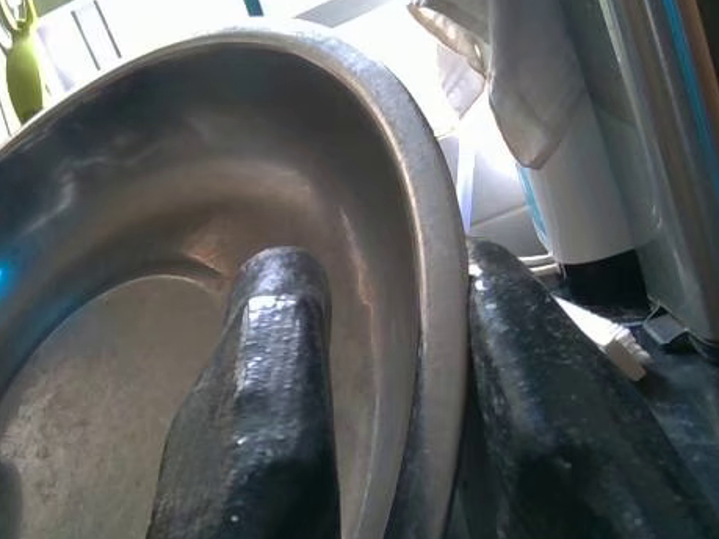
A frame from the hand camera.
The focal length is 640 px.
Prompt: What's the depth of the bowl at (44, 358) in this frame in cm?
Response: 19.2 cm.

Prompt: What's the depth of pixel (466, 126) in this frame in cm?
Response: 49.3 cm.

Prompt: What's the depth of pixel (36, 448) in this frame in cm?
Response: 17.3 cm.

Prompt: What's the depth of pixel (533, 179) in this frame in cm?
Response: 38.2 cm.

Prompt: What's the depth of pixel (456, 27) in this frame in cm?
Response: 39.7 cm.

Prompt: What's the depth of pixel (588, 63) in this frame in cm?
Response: 32.6 cm.

